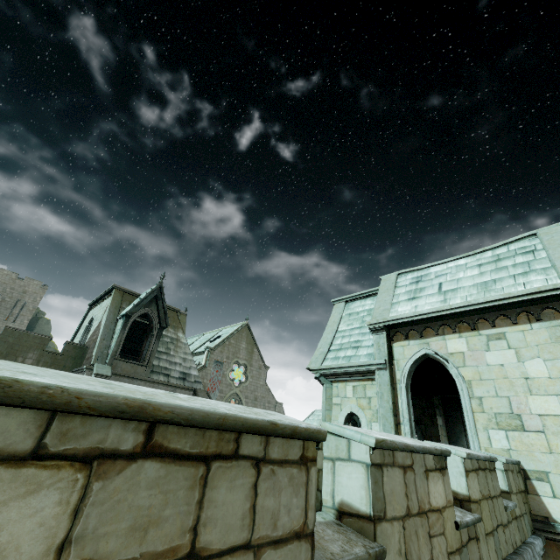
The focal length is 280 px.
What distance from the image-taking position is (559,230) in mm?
9414

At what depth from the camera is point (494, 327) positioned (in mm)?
9062

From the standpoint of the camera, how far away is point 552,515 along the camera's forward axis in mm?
6707

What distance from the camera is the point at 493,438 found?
799cm

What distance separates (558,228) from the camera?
9.50 metres

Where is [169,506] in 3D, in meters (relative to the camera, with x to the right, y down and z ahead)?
(-0.53, 1.08, 1.34)

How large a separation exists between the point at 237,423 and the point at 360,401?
10.8 metres

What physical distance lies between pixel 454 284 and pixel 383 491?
9719mm

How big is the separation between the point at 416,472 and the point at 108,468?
3365 millimetres

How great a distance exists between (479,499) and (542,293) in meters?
6.43

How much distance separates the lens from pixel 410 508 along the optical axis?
289 centimetres

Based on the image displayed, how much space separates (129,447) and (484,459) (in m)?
6.41

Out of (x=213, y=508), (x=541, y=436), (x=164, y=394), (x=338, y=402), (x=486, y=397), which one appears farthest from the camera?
(x=338, y=402)

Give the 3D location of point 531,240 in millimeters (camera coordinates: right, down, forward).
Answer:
(8977, -1421, 9992)

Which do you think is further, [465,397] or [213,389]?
[213,389]

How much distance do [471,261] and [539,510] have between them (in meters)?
7.69

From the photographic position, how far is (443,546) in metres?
3.18

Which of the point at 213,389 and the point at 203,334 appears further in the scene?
the point at 203,334

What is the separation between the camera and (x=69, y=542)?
107cm

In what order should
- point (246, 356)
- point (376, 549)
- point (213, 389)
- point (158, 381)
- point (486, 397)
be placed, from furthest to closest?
point (246, 356)
point (213, 389)
point (158, 381)
point (486, 397)
point (376, 549)

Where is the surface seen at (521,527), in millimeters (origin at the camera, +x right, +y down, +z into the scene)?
(5011, 5138, 5820)

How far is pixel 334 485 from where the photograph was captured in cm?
280

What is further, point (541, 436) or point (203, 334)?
point (203, 334)
